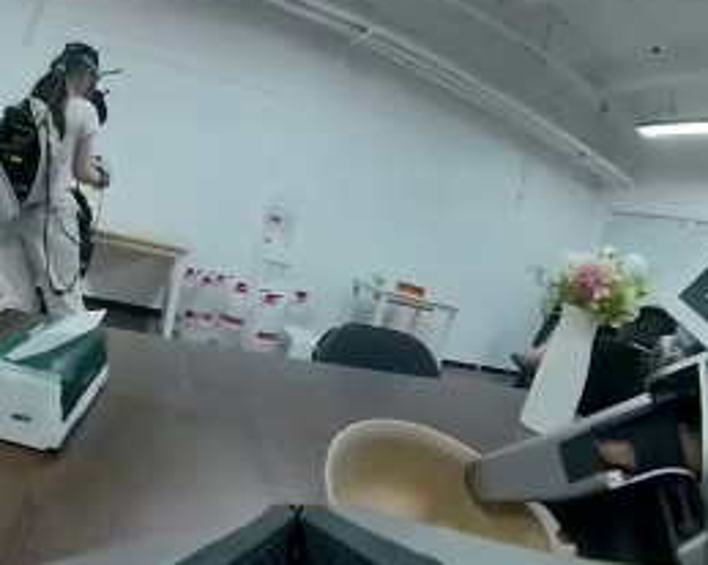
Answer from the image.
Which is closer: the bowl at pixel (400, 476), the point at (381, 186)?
The bowl at pixel (400, 476).
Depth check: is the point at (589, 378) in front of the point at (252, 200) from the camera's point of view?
Yes.
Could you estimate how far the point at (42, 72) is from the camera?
2.42 m.
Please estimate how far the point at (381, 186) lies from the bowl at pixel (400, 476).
3.63 m.
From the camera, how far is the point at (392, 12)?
3.39 m.
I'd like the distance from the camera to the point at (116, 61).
2.66 m.
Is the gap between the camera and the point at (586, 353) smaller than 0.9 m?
Yes.
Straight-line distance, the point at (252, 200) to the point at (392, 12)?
2.12 m.
